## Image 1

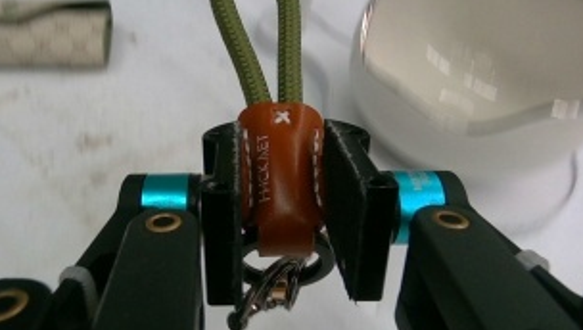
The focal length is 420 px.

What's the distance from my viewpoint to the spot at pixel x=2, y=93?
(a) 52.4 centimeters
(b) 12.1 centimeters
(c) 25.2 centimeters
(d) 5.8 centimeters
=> c
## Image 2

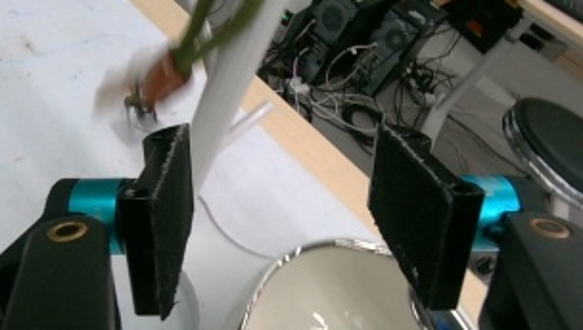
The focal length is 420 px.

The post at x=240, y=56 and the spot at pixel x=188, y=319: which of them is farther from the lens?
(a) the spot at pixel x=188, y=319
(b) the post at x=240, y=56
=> a
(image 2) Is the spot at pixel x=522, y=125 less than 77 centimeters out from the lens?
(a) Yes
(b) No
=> b
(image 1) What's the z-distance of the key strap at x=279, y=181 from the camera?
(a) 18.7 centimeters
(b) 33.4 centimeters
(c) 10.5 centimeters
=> c
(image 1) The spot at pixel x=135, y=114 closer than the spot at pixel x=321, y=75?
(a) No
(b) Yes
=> b
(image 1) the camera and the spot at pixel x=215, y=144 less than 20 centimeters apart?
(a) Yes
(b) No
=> a
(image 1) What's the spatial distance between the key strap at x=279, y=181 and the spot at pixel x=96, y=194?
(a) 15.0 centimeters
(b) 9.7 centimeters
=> a
